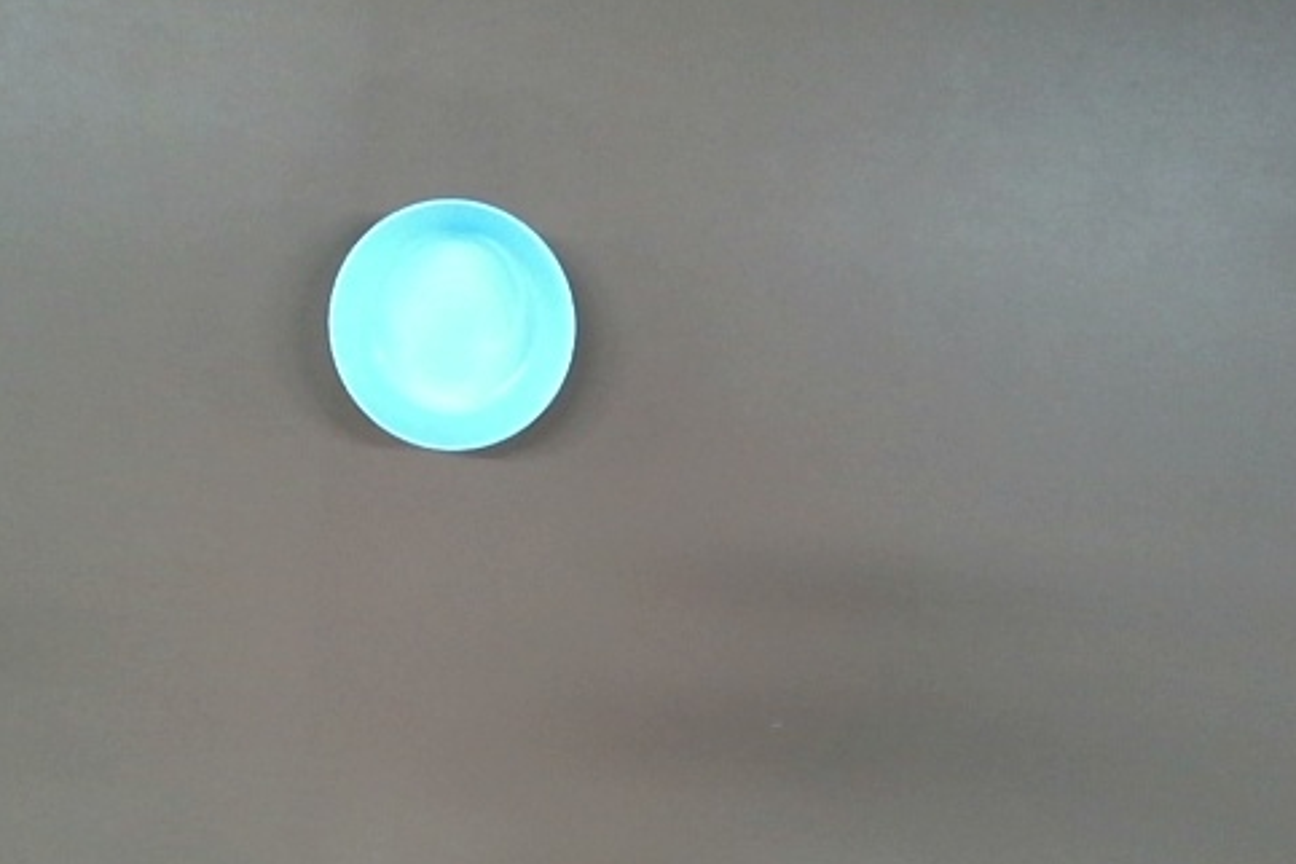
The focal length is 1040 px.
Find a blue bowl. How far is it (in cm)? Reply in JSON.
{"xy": [449, 309], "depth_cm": 54.6}
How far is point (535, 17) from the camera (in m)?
0.510
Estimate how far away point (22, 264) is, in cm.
53.2
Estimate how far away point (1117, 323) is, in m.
0.562
